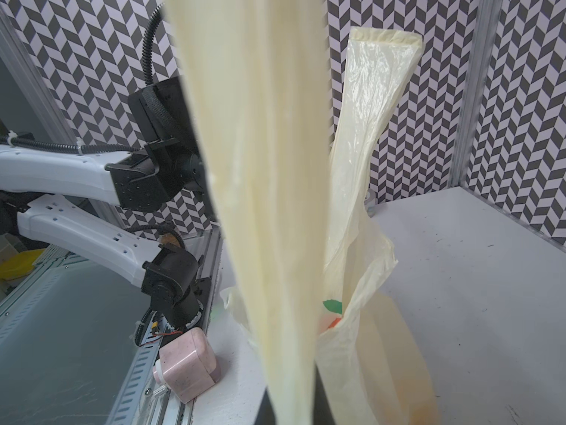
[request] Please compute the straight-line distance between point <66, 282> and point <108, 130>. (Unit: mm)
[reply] Just about 404 mm.
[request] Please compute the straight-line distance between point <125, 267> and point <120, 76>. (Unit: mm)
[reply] Just about 426 mm.
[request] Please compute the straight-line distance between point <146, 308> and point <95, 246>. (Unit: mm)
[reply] Just about 206 mm.
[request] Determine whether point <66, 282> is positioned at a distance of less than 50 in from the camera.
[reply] Yes
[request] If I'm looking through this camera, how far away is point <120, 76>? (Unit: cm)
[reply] Roughly 57.7 cm.
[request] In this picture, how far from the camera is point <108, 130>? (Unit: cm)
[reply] It's roughly 62.4 cm from the lens.
